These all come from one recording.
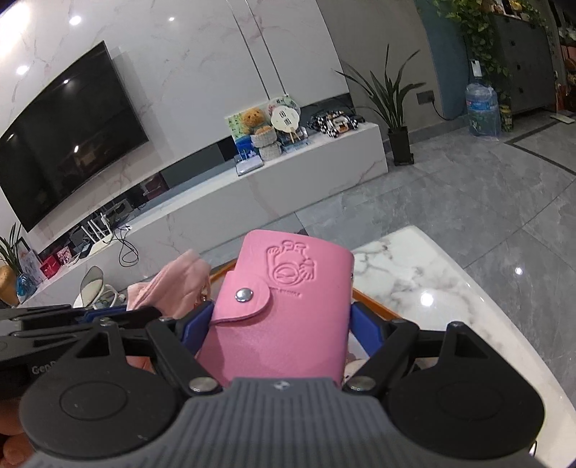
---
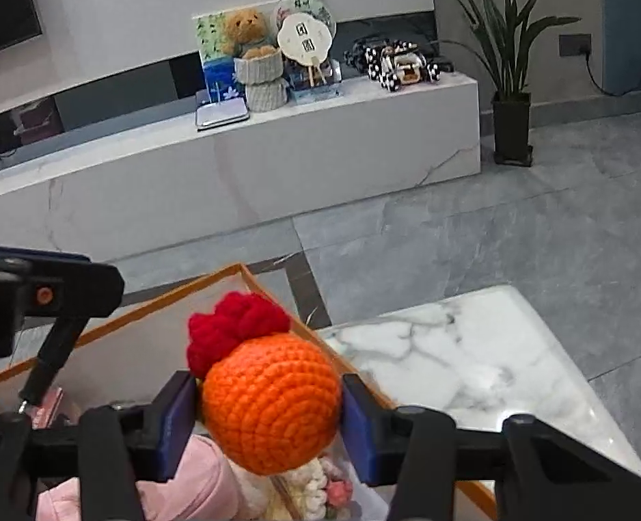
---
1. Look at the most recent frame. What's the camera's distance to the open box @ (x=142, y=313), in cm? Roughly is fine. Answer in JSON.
{"estimate_cm": 34}
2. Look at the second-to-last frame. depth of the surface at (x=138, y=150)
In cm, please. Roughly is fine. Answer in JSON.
{"estimate_cm": 139}
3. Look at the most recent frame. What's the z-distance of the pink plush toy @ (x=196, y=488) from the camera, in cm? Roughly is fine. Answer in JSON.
{"estimate_cm": 22}
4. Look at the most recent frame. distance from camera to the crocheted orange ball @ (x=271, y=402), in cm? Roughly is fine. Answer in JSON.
{"estimate_cm": 12}
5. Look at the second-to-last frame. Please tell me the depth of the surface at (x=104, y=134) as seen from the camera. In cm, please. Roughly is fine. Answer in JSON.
{"estimate_cm": 119}
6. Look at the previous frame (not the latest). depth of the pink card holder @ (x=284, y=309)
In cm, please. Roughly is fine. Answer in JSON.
{"estimate_cm": 12}
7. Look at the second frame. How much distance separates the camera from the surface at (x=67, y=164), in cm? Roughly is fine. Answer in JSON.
{"estimate_cm": 136}
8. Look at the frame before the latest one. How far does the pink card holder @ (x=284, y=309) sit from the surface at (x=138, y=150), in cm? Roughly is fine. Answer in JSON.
{"estimate_cm": 164}
